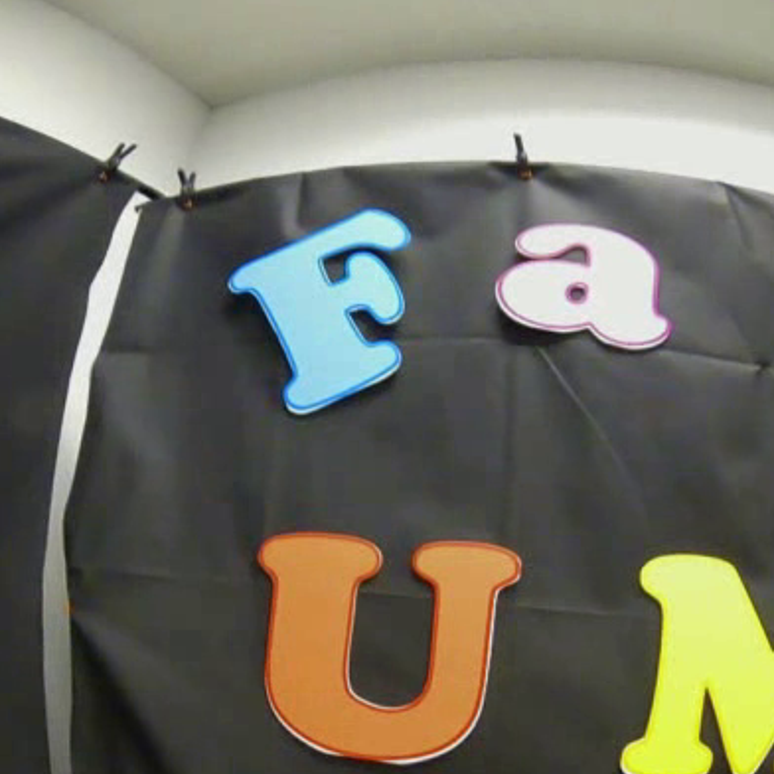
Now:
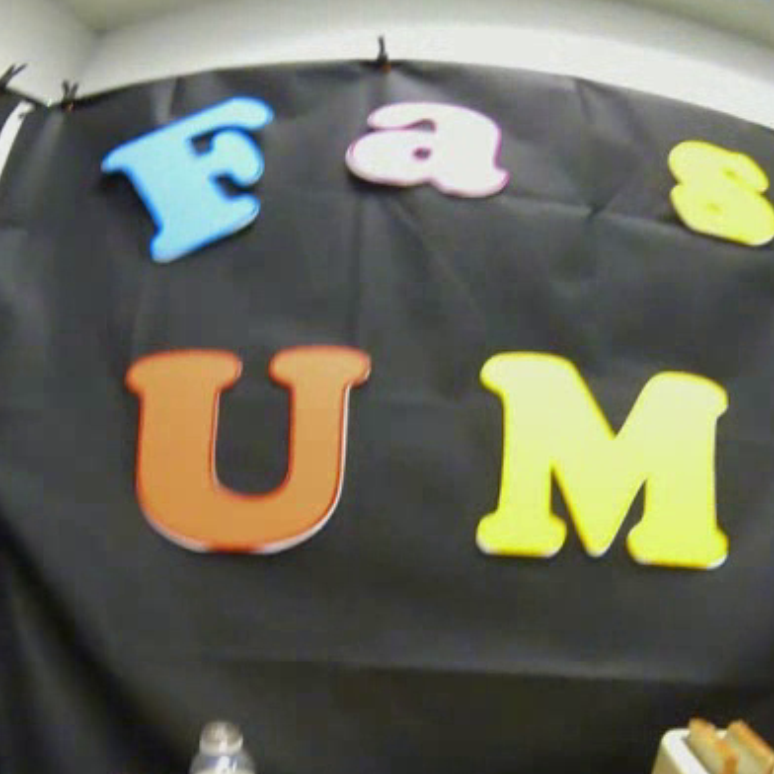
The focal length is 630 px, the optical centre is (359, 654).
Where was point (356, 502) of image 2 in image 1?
[497, 719]
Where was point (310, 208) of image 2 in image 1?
[457, 357]
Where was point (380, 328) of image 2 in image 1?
[532, 515]
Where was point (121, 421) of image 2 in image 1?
[251, 602]
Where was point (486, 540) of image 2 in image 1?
[631, 766]
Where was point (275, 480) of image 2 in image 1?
[413, 691]
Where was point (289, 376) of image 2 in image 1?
[433, 572]
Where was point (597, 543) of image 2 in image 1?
[744, 768]
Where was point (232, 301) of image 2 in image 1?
[372, 469]
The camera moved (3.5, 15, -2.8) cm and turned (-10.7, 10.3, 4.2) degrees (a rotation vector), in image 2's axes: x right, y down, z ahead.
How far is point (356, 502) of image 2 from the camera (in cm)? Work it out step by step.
In image 1: (497, 719)
Lens distortion: too large to triangulate
Depth ≈ 76.1 cm
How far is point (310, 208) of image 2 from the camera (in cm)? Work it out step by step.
In image 1: (457, 357)
Lens distortion: too large to triangulate
Depth ≈ 65.0 cm
